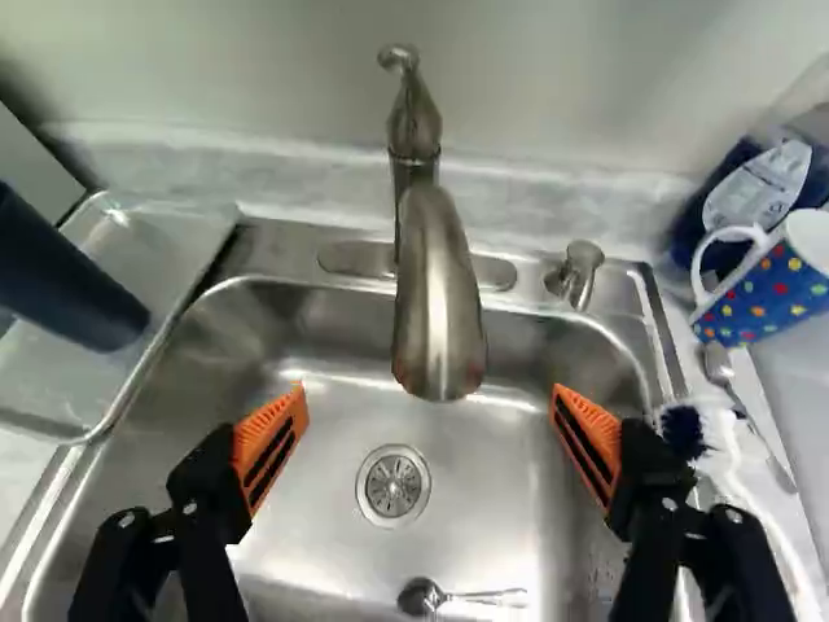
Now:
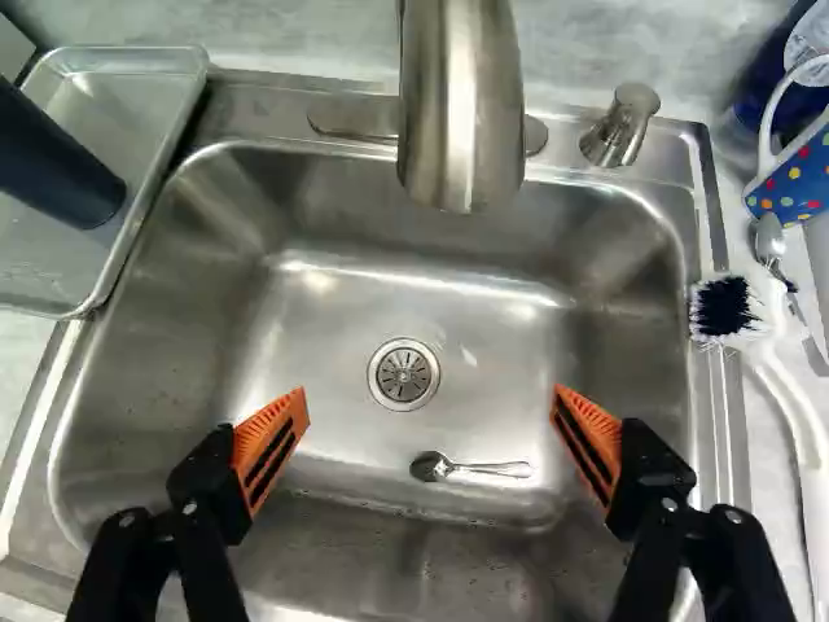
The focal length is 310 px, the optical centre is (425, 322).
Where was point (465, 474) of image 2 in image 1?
[459, 606]
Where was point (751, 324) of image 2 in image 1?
[709, 452]
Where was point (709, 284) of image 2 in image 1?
[669, 410]
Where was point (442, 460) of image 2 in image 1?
[433, 589]
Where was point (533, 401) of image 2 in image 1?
[524, 514]
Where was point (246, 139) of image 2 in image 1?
[263, 274]
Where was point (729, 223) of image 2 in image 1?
[681, 348]
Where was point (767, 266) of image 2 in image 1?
[720, 387]
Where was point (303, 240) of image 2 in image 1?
[303, 349]
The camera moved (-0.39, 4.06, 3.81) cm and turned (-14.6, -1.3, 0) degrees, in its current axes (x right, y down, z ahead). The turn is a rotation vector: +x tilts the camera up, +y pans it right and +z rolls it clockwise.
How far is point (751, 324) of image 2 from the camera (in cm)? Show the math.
Same point in image 1: (709, 452)
Lens distortion: too large to triangulate
Depth ≈ 23.0 cm
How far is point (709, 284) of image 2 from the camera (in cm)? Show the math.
Same point in image 1: (669, 410)
Lens distortion: small
With the camera's turn undone = (669, 410) rotated by (14.6, 1.3, 0) degrees = (671, 330)
Disparity in y = 330 - 284 = 46 px
Pixels from centre = 330 - 322 = 8 px
Depth = (focal length × move down - pixels from centre × move ahead) / disparity = (310 × 4.06 - 8 × 3.81) / 46 = (1258.6 - 30.48) / 46 = 1228.12 / 46 = 26.7 cm
